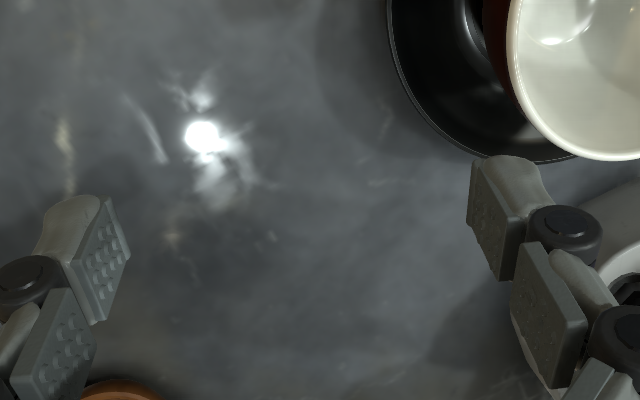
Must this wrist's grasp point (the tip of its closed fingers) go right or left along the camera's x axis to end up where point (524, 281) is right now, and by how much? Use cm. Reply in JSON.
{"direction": "right", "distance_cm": 4.2}

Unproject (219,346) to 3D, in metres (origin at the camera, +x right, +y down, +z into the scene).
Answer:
(-0.054, 0.079, 0.313)

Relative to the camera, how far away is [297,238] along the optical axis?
29.3 cm

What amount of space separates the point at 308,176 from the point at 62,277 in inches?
7.06

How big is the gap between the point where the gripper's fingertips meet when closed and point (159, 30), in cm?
14.4

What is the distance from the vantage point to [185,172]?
0.268 metres

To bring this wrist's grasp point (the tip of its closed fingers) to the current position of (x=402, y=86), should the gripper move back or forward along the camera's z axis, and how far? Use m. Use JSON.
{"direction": "forward", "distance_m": 0.116}

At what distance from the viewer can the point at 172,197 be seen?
27.2 cm

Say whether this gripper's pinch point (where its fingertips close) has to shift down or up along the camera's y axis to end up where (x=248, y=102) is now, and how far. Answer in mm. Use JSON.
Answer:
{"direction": "up", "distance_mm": 46}

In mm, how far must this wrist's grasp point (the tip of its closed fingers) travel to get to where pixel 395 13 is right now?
133

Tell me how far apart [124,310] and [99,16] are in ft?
0.471

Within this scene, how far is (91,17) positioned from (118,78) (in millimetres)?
26

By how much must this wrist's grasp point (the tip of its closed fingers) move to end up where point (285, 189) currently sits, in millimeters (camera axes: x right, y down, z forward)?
(-11, -7, 150)

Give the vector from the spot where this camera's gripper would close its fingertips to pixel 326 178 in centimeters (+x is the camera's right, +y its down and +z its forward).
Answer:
(0.9, -1.3, 15.1)

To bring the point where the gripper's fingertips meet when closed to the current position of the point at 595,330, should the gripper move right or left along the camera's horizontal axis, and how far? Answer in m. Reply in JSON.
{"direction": "right", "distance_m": 0.047}

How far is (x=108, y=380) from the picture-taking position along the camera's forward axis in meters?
0.302

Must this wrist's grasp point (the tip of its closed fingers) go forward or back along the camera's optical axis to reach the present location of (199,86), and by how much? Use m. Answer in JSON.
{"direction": "forward", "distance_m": 0.122}

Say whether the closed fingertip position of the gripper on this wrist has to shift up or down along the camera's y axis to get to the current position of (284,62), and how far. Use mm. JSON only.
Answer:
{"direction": "up", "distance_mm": 63}

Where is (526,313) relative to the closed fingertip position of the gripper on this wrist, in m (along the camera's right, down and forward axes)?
(0.042, 0.018, -0.027)

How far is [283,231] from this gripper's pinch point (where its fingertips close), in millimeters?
161
